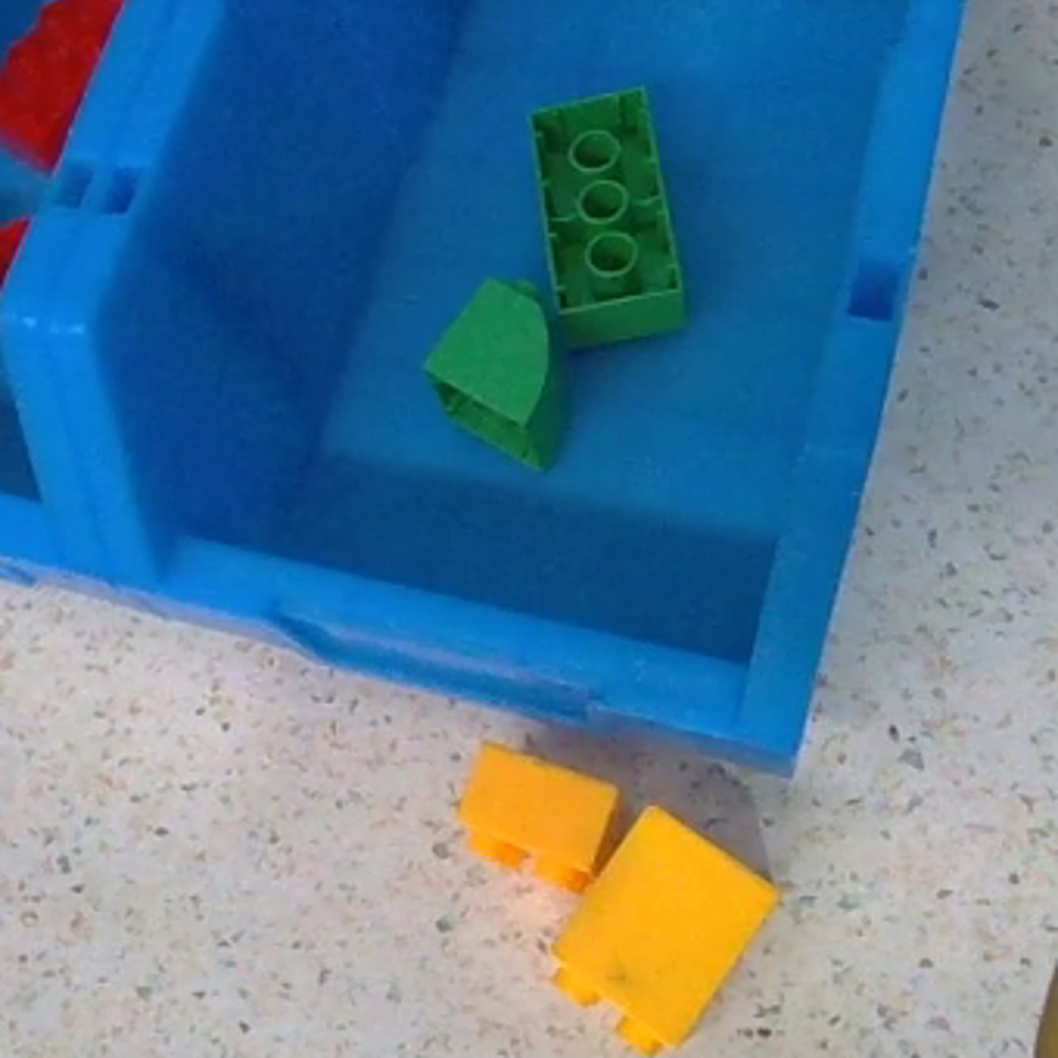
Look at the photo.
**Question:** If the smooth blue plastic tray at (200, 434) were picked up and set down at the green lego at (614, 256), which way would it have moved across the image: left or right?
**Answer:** right

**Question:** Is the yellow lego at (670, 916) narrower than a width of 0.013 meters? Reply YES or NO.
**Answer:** NO

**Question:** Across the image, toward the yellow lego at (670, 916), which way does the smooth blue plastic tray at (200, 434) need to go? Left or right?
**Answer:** right

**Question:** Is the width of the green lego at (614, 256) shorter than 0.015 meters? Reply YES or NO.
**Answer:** NO

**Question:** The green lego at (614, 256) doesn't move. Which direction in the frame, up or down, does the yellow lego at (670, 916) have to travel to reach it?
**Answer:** up

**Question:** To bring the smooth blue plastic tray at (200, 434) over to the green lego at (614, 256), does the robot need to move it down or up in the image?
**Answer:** up

